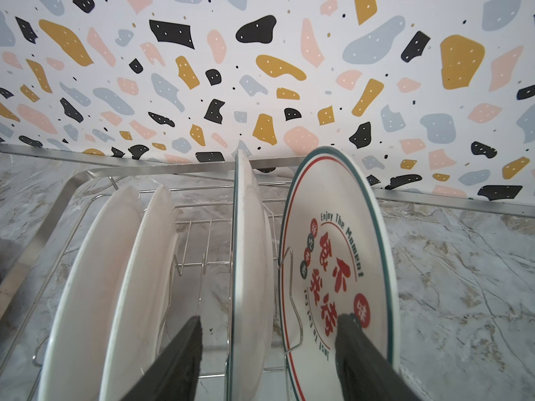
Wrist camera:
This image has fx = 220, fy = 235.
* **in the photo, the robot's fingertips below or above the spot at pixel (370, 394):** above
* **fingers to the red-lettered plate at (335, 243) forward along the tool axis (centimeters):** 8
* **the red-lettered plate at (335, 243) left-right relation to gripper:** right
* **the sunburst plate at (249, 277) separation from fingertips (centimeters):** 2
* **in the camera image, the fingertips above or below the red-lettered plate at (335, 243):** below
